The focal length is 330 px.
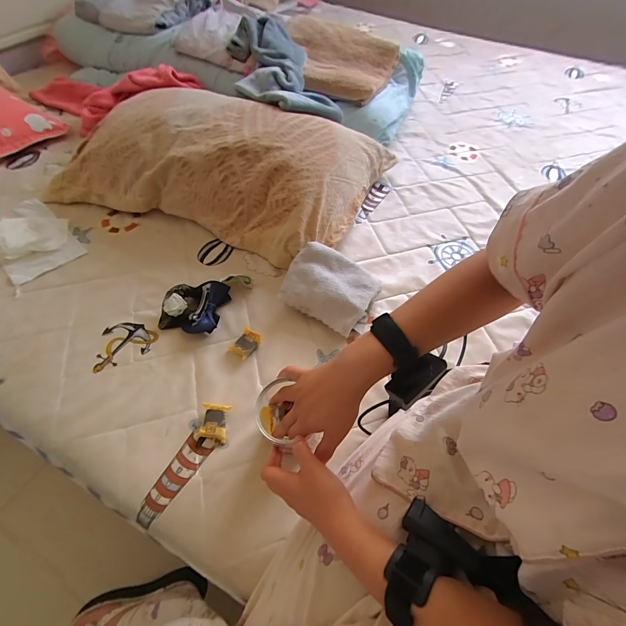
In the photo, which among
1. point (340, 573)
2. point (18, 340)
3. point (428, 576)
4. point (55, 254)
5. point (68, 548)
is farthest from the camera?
point (68, 548)

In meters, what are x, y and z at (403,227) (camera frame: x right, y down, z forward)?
(0.209, -0.197, 0.761)

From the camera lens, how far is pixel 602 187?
0.20 metres

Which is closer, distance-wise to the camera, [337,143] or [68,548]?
[337,143]

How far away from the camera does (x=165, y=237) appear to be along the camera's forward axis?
2.408 feet

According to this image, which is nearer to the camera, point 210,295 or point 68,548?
point 210,295

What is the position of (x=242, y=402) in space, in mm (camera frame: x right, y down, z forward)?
(-114, 143, 531)

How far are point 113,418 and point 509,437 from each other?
527mm

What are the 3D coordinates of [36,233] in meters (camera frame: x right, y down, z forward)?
(-0.582, -0.167, 0.693)

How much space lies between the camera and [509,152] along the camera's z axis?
0.96m

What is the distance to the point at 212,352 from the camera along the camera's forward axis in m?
0.58

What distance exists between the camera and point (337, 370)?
1.131 ft

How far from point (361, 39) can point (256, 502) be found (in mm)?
1150

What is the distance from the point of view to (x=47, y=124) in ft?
2.88

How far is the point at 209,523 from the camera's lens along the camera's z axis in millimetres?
434

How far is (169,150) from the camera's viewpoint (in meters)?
0.67

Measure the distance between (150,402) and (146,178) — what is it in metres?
0.46

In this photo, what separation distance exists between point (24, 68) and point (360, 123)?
3.835 feet

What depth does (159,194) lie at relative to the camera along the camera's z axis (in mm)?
713

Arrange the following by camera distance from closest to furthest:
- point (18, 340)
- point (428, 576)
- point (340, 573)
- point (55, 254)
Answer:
1. point (428, 576)
2. point (340, 573)
3. point (18, 340)
4. point (55, 254)

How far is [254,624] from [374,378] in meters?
0.31

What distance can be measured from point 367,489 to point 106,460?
0.38 m

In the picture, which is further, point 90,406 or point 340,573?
point 90,406
